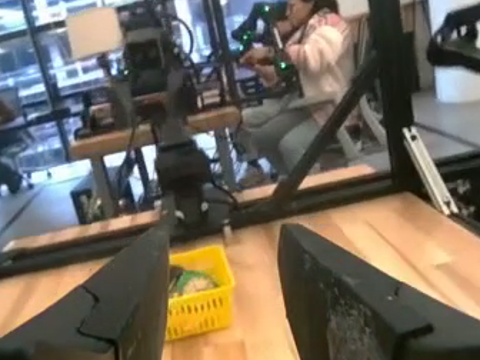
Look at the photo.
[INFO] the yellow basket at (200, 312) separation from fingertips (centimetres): 42.4
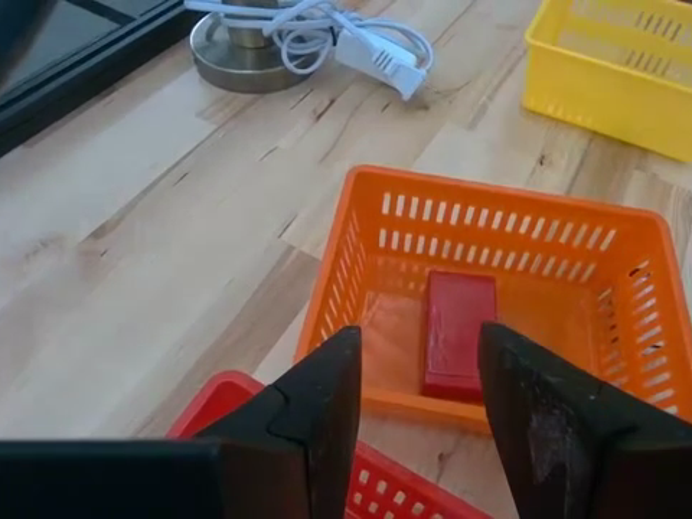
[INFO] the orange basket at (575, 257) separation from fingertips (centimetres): 16.7
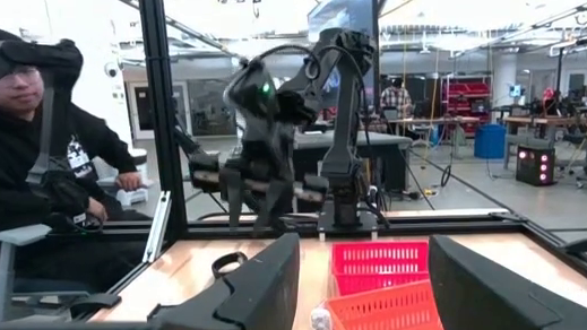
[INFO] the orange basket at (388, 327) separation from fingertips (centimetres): 37.7
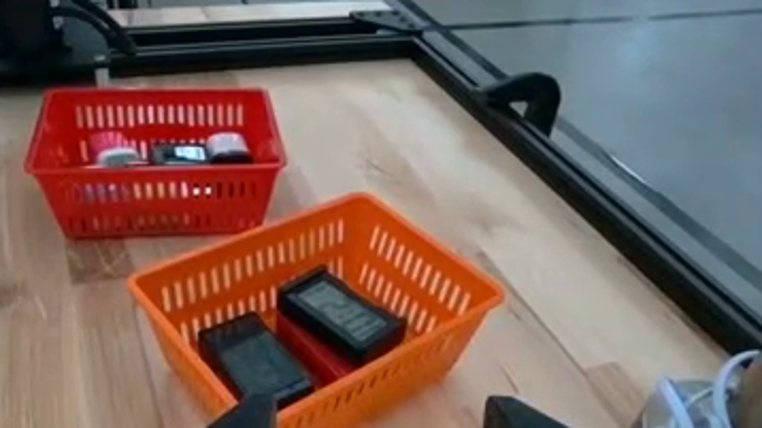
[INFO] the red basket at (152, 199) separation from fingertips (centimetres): 34.6
